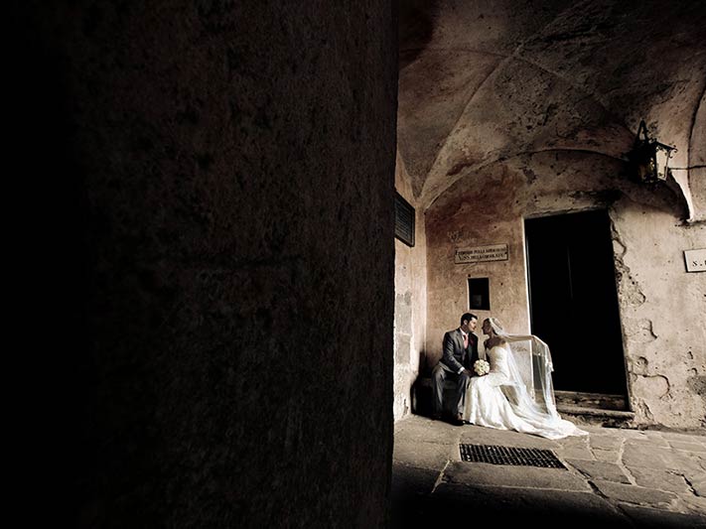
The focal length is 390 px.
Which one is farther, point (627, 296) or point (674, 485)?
point (627, 296)

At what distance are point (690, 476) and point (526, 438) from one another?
4.20 ft

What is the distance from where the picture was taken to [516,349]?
4.95 metres

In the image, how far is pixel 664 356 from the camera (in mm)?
4668

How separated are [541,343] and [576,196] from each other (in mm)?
2155

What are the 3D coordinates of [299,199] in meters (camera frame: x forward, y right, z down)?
(0.60, -0.08, -0.10)

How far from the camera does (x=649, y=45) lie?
382cm

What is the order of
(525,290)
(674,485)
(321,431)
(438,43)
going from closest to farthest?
(321,431), (674,485), (438,43), (525,290)

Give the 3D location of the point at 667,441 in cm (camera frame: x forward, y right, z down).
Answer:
(413, 333, 187)

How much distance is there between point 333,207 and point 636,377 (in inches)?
219

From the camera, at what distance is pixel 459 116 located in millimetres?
4936

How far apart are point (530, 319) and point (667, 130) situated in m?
2.78

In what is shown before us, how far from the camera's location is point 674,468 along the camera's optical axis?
322 centimetres

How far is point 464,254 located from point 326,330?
17.7 ft

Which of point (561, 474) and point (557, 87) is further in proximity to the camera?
point (557, 87)

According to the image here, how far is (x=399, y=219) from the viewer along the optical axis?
5139mm

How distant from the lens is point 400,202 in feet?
17.1

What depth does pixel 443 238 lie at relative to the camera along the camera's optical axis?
234 inches

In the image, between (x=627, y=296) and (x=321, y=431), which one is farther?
(x=627, y=296)

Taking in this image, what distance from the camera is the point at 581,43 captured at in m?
3.90

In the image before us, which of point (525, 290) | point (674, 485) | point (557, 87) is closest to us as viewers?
point (674, 485)

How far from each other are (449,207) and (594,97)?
2.24 metres

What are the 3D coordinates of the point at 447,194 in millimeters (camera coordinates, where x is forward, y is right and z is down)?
(6030, 1461, -1093)
